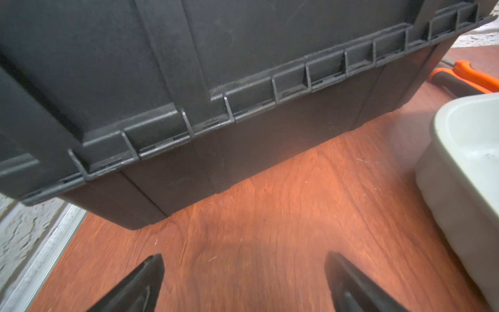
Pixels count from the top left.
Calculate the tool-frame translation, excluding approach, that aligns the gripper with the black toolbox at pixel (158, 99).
left by 0.047 metres; up by 0.073 metres

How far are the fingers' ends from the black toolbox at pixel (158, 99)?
0.094 metres

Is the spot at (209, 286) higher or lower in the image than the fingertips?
lower

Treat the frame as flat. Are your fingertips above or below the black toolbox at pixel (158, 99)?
below

